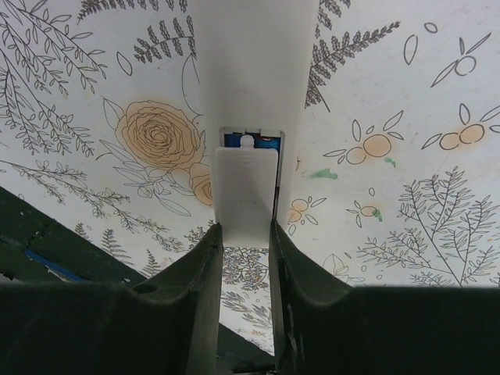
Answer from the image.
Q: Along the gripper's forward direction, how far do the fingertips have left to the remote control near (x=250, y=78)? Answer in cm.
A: 0.7
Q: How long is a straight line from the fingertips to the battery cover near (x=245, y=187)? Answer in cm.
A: 2.8
